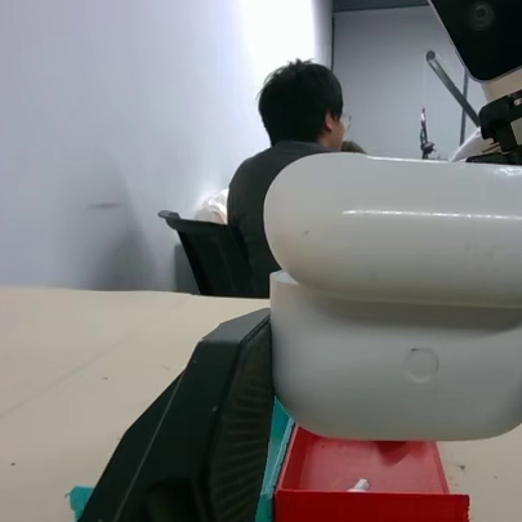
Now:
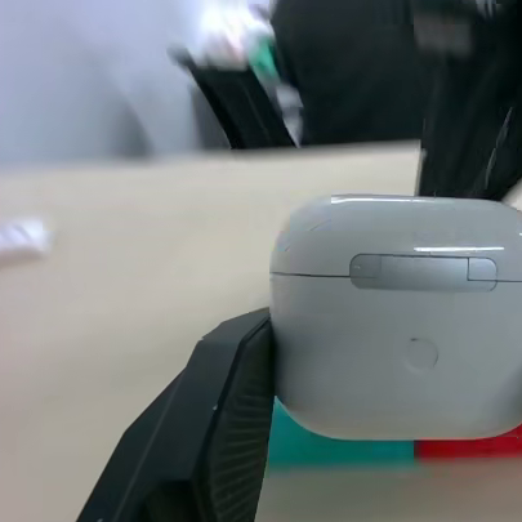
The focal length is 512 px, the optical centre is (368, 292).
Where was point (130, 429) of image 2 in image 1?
on the gripper
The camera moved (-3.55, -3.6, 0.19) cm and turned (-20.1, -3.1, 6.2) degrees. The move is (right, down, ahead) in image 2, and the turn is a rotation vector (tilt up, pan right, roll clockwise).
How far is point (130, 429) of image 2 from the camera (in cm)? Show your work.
Same point in image 1: it moves with the camera, so can't triangulate
Depth by eye: about 6.5 cm
